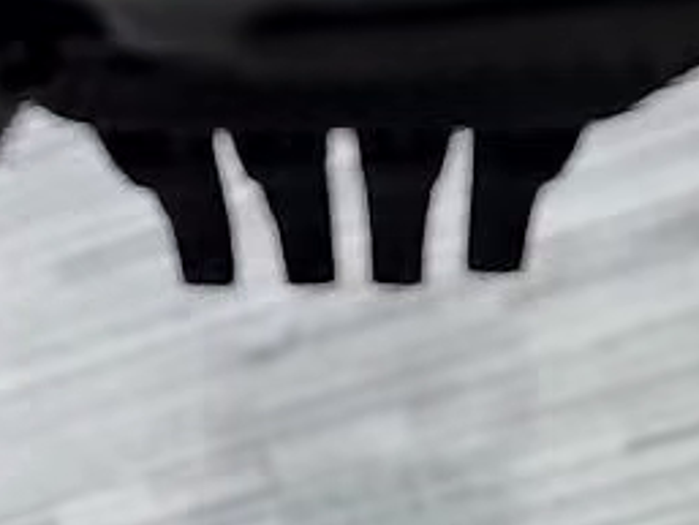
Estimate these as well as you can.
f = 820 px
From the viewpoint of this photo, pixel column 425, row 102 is 78 mm away.
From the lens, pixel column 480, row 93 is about 76 mm away.
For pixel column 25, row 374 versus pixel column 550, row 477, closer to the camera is pixel column 550, row 477.
